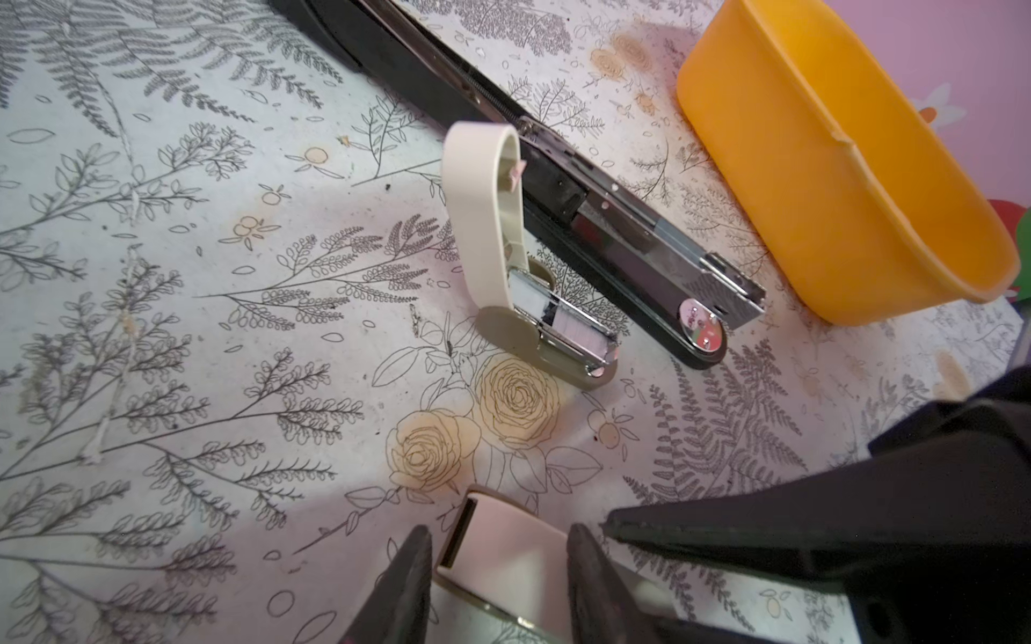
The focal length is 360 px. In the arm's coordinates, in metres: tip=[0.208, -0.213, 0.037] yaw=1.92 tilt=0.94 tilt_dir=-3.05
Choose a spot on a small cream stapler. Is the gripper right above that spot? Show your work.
Small cream stapler: pixel (501, 546)
Spot straight below the gripper: (495, 545)
Error right in the picture ≈ 0.002 m
Error up in the picture ≈ 0.000 m
Picture right, in the arm's axes = (cos(yaw), sin(yaw)) = (cos(1.92), sin(1.92)) = (-0.342, 0.940)
Picture up, in the arm's axes = (-sin(yaw), cos(yaw)) = (-0.940, -0.342)
Move = error right * picture right + error up * picture up = 0.002 * (-0.342, 0.940) + 0.000 * (-0.940, -0.342) = (-0.001, 0.002) m
New position = tip + move = (0.208, -0.213) + (-0.001, 0.002) = (0.207, -0.211) m
Length of the move = sqrt((-0.001)^2 + 0.002^2) = 0.002 m
Lined up (within 0.02 m)? 0.002 < 0.02, so yes
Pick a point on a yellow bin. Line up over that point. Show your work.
Yellow bin: pixel (837, 195)
Spot straight below the gripper: (495, 545)
Error right in the picture ≈ 0.199 m
Error up in the picture ≈ 0.161 m
Picture right, in the arm's axes = (cos(yaw), sin(yaw)) = (cos(1.92), sin(1.92)) = (-0.342, 0.940)
Picture up, in the arm's axes = (-sin(yaw), cos(yaw)) = (-0.940, -0.342)
Move = error right * picture right + error up * picture up = 0.199 * (-0.342, 0.940) + 0.161 * (-0.940, -0.342) = (-0.219, 0.132) m
New position = tip + move = (0.208, -0.213) + (-0.219, 0.132) = (-0.011, -0.081) m
Length of the move = sqrt((-0.219)^2 + 0.132^2) = 0.256 m
Lined up to begin with (within 0.02 m)? 0.256 >= 0.02, so no
